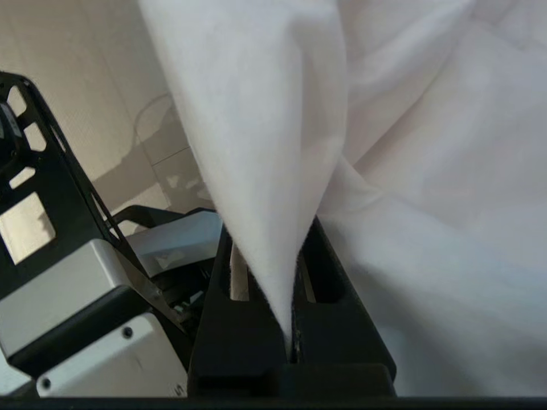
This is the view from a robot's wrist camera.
Find the depth of point <166, 355>. Tell me briefly.
Answer:
Its depth is about 36 cm.
Less than 57 cm from the camera: is that where point <111, 386> is?
Answer:
yes
I want to know how far point <4, 128> is from the camera. Tell me briefly.
Answer:
Depth: 39 cm.
What's the 3D distance point <111, 386> to point <16, 134>? Tell me briefly.
Answer:
Somewhere around 31 cm.
Could you estimate how far point <16, 134> is from the camera? Tell me briefly.
Answer:
The depth is 41 cm.
Point <23, 385> is how far from the camera? Tell me briefly.
Answer:
About 37 cm from the camera.
